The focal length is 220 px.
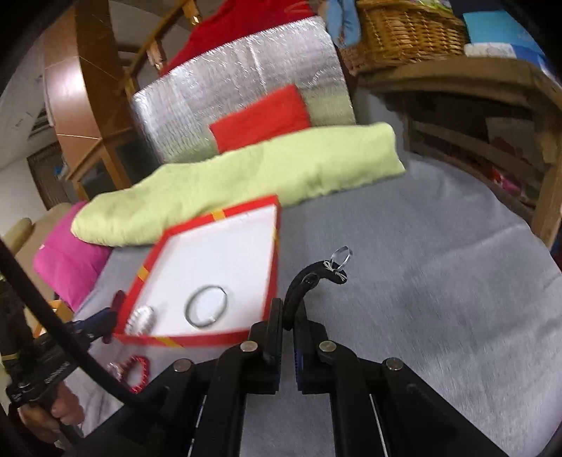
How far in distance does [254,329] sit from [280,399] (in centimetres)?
10.2

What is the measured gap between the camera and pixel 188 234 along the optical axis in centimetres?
42.6

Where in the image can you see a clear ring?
(341, 255)

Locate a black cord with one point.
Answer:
(302, 281)

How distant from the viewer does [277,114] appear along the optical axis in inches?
28.83

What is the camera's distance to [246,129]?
30.45 inches

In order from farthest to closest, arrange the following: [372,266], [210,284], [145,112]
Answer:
1. [145,112]
2. [210,284]
3. [372,266]

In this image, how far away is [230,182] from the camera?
1.397 ft

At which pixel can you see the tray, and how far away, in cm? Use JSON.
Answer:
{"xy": [274, 246], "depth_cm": 27.3}

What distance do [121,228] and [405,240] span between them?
57.2cm

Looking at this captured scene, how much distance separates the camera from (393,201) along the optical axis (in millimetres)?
317

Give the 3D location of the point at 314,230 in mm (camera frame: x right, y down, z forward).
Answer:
(44, -25, 319)

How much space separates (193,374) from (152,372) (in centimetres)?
20.9

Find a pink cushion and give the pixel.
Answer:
[70, 259]

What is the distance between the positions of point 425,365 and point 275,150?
454mm

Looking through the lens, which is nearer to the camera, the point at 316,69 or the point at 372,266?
the point at 372,266

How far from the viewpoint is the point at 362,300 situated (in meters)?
0.202

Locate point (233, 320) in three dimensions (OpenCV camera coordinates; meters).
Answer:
(-0.057, 0.081, 0.225)

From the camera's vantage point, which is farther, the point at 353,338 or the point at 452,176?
the point at 452,176

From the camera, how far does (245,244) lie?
0.331m

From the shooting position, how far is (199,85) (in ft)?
2.297
